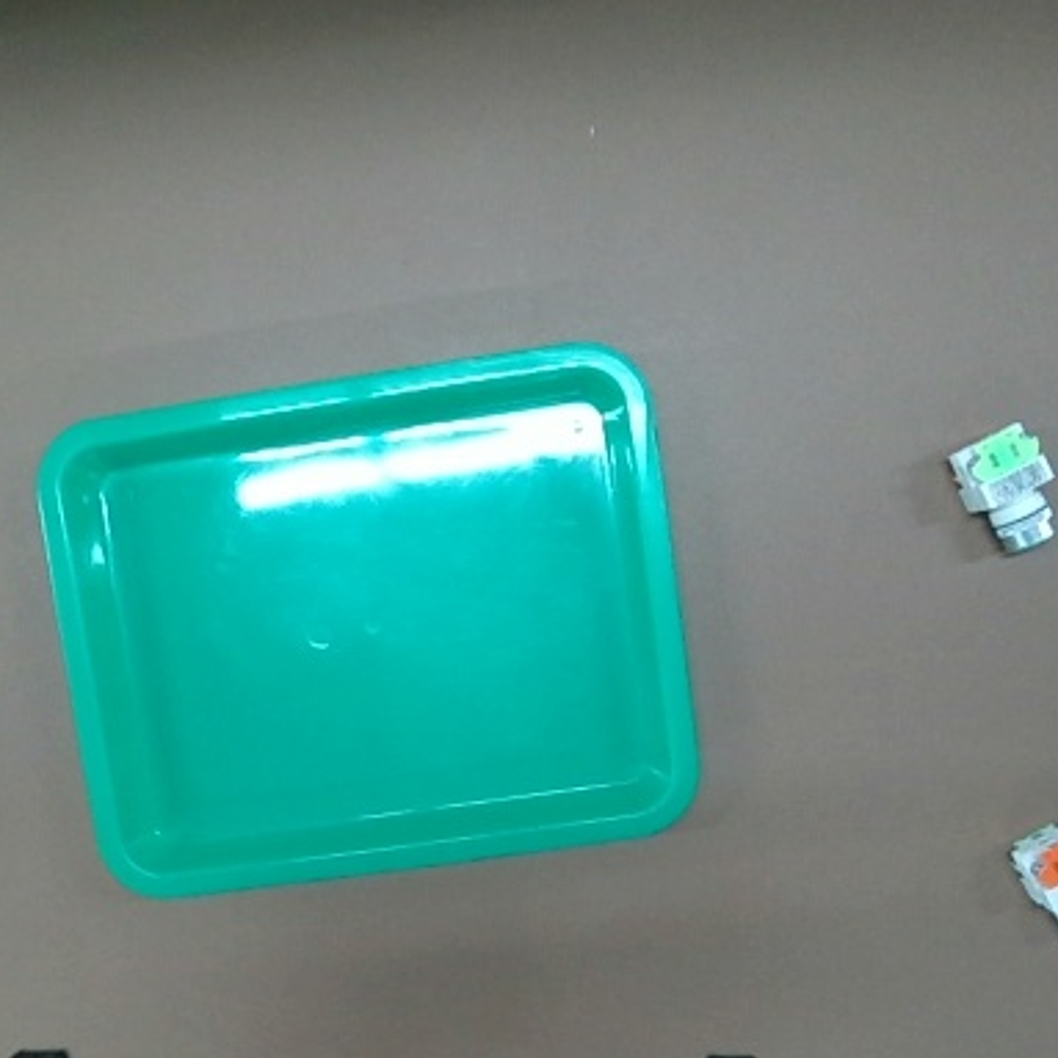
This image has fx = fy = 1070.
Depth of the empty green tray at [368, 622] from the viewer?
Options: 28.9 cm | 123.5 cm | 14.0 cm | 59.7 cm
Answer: 59.7 cm
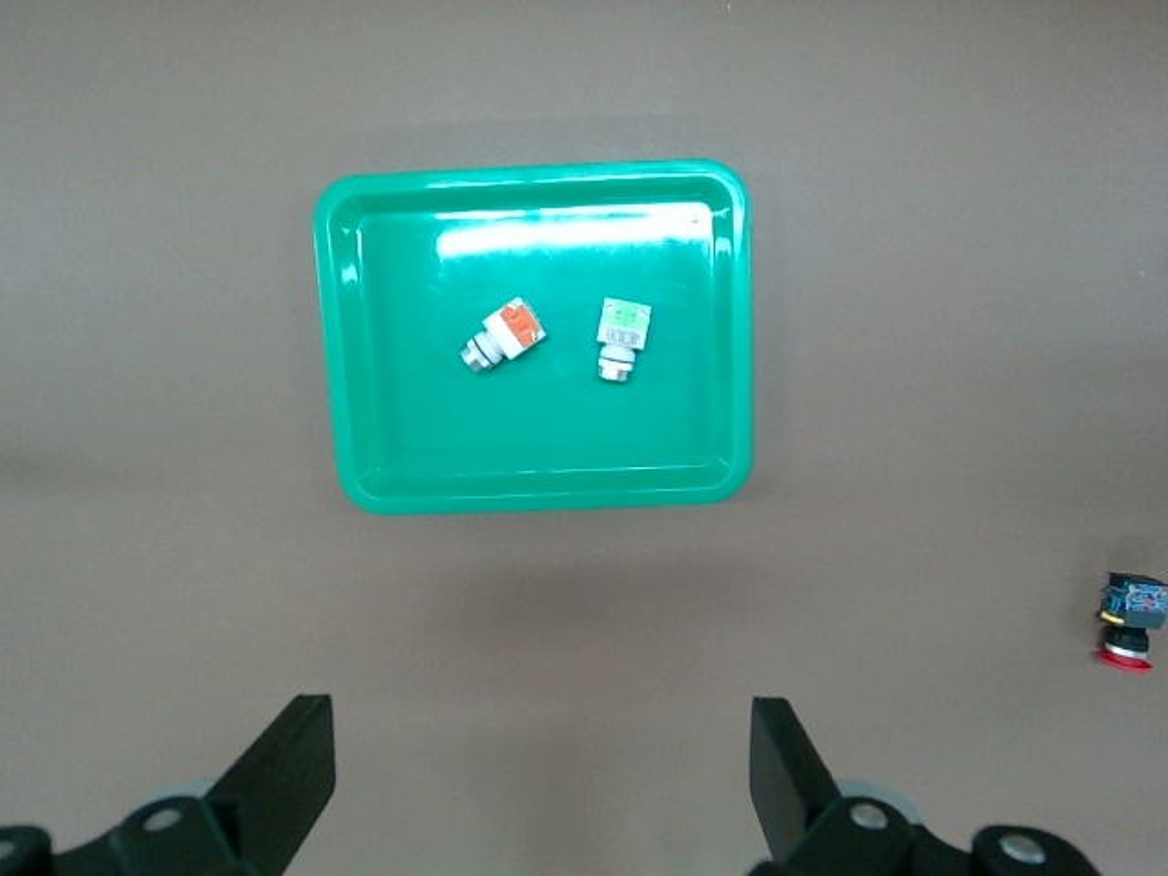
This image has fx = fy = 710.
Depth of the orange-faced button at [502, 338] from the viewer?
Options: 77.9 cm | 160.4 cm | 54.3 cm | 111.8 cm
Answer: 54.3 cm
